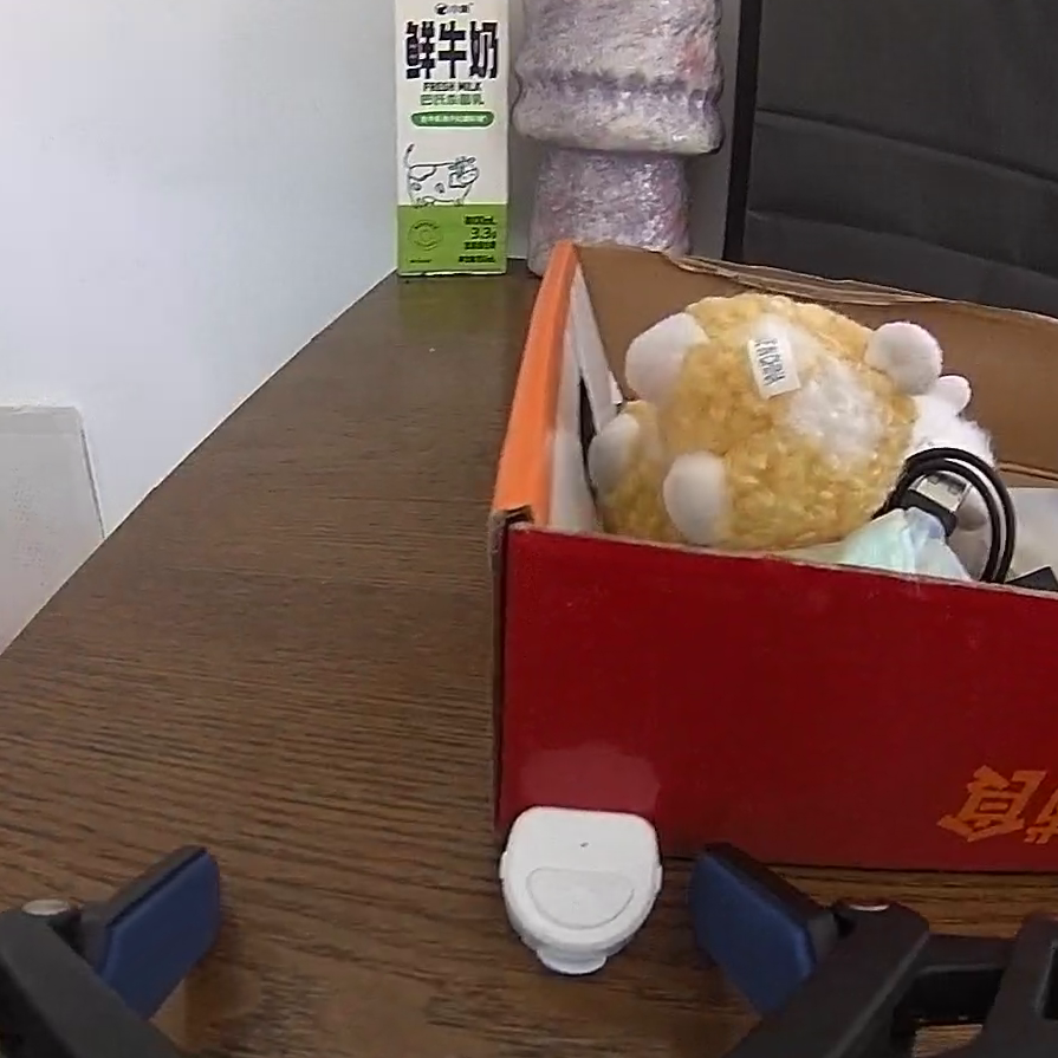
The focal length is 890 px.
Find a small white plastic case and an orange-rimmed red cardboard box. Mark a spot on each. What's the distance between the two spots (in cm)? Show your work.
Small white plastic case: at (581, 878), depth: about 15.1 cm
Orange-rimmed red cardboard box: at (784, 708), depth: about 13.7 cm
Difference across the image: about 4.4 cm
Depth difference = 15.1 - 13.7 = 1.4 cm
Distance = sqrt(difference across the image^2 + depth difference^2) = sqrt(4.4^2 + 1.4^2) = 4.6 cm
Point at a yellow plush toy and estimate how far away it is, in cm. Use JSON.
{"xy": [771, 426], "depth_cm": 15.6}
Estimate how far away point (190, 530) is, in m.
0.279
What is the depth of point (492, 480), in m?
0.305
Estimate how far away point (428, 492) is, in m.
0.298
